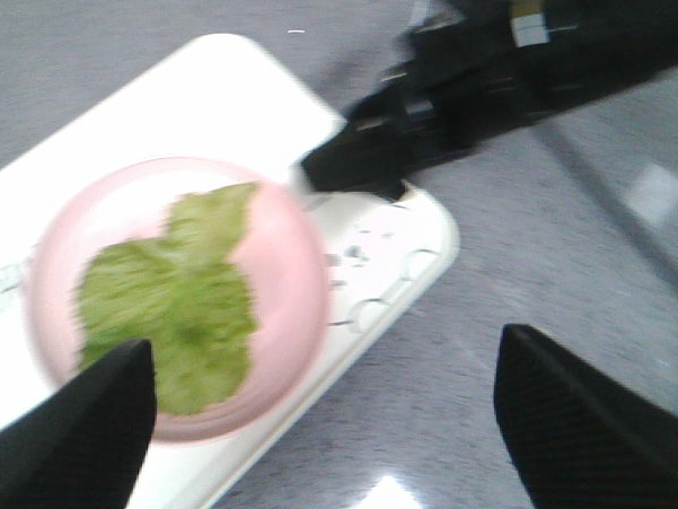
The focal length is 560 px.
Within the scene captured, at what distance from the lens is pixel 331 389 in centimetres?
37.9

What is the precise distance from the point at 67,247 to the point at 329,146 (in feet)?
0.706

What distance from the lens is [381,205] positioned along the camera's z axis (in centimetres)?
42.4

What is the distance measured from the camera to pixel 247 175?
42.2 centimetres

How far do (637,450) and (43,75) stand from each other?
487mm

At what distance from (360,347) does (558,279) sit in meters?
0.160

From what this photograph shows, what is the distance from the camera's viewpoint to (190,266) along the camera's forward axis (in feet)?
1.250

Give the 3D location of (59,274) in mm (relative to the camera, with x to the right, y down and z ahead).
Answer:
(-195, 14, 384)

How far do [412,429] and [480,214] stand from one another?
16.9 cm

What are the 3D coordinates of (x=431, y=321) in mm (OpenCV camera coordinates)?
(66, 47, 401)

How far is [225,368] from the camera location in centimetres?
36.6

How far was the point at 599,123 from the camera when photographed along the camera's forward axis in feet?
1.569

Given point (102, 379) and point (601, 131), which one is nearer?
point (102, 379)

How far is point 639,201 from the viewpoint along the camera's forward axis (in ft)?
1.493

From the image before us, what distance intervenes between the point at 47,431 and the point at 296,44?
43.6cm

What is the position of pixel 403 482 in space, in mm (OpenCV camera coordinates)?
(40, 144, 363)

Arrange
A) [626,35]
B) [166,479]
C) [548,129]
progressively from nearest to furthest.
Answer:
[626,35]
[166,479]
[548,129]

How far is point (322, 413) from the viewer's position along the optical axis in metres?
0.372

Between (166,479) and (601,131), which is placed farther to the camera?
(601,131)

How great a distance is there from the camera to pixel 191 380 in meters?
0.359

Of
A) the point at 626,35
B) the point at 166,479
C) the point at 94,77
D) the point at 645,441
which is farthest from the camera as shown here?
the point at 94,77

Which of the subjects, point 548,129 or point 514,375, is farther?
point 548,129

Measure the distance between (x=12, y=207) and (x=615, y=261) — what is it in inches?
17.62
